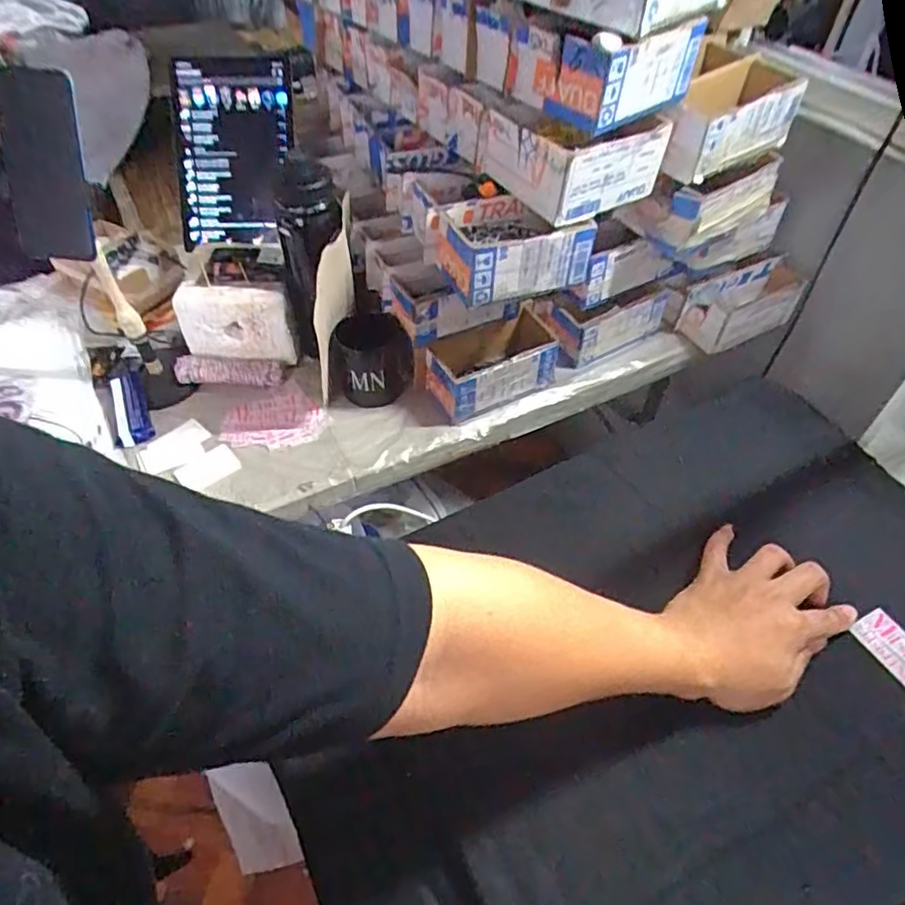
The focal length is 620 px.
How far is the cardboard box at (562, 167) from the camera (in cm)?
69.4
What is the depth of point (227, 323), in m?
0.798
